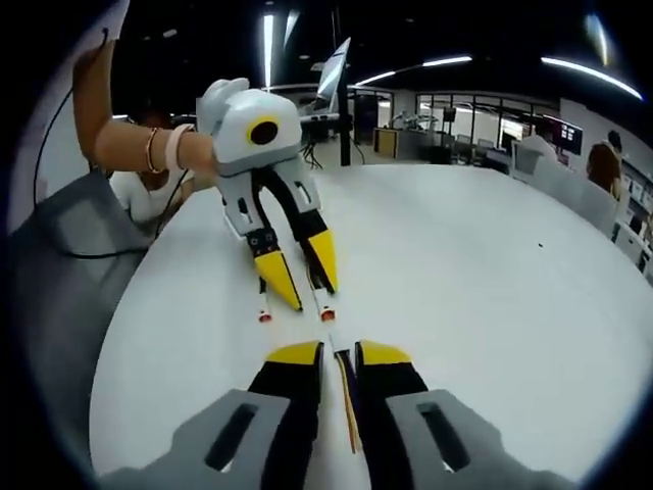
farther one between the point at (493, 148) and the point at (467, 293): the point at (493, 148)
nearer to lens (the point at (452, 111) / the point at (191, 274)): the point at (191, 274)
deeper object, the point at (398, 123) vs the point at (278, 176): the point at (398, 123)
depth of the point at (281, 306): 16.9 centimeters
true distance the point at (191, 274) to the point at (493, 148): 439.0 centimeters
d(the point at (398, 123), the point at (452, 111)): 142.8 centimeters
